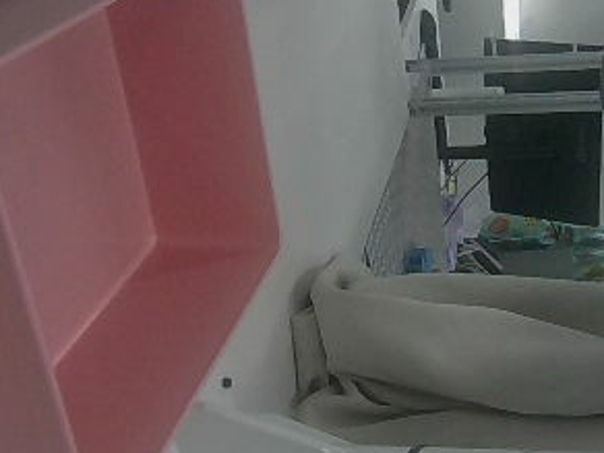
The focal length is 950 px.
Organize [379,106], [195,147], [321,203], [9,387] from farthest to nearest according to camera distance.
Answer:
[379,106], [321,203], [195,147], [9,387]

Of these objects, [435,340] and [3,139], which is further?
[435,340]

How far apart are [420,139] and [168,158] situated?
1344 mm

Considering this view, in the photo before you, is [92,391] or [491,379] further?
[491,379]

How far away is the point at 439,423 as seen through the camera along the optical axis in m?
1.074

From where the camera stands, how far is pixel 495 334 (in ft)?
3.459

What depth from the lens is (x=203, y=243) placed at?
0.751m

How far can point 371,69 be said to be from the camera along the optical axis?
1.546 m

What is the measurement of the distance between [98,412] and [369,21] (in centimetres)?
108.7

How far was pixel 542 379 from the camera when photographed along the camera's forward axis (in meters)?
1.031

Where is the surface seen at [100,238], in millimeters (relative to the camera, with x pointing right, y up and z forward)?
(-139, -9, 675)

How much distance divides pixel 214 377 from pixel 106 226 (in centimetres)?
22.1

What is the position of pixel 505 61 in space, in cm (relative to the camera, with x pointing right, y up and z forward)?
(44.3, 36.1, 204.4)

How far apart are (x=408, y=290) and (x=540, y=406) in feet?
0.689

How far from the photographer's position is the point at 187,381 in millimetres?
580

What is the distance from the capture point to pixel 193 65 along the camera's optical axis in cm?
68.8

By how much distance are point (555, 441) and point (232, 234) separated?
0.500 m

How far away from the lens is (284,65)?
1099mm

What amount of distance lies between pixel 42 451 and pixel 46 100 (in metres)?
0.249

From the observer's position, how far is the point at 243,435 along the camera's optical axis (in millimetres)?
733

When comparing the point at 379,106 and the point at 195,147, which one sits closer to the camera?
the point at 195,147

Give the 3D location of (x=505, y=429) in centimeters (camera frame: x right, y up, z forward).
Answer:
(22.7, -22.7, 105.1)

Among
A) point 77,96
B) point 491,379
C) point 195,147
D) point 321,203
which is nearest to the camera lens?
point 77,96
